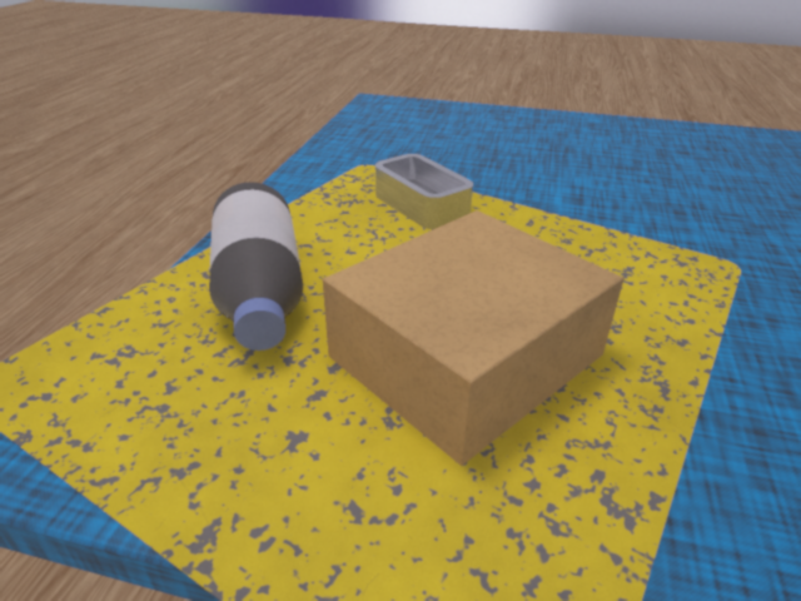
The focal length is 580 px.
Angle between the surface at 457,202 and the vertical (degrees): 0
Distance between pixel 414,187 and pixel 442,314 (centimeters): 23
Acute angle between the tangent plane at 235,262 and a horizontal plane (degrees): 36
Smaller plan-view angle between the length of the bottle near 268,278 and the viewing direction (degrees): 14
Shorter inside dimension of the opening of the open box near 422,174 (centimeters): 4
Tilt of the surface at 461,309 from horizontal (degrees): 0
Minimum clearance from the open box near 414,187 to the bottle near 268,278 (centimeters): 11
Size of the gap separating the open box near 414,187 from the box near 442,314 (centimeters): 9
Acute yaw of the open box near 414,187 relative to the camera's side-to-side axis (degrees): 54
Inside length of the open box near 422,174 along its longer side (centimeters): 8
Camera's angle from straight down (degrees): 55
